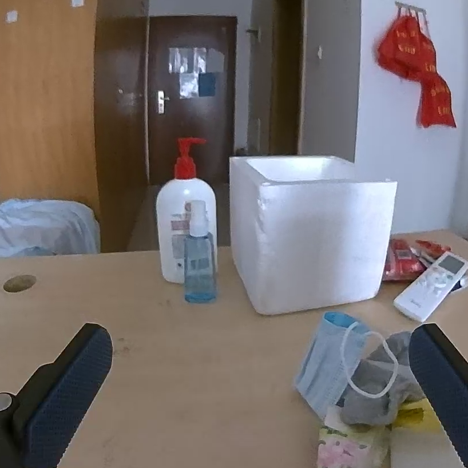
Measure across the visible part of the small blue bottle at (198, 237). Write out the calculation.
Physical size ≈ 13.1 cm
Edge pixels: (198, 200), (200, 303)
Apparent size = sqrt((200 - 198)^2 + (303 - 200)^2) = 103 px
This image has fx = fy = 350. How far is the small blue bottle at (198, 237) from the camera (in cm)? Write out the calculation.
Depth = focal length * physical size / apparent size = 350 * 13.1 / 103 = 44.5 cm
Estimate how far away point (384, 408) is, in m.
0.223
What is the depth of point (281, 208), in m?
0.368
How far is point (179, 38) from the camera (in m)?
3.548
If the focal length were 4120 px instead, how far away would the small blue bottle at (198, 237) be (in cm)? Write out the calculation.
Depth = focal length * physical size / apparent size = 4120 * 13.1 / 103 = 524.0 cm
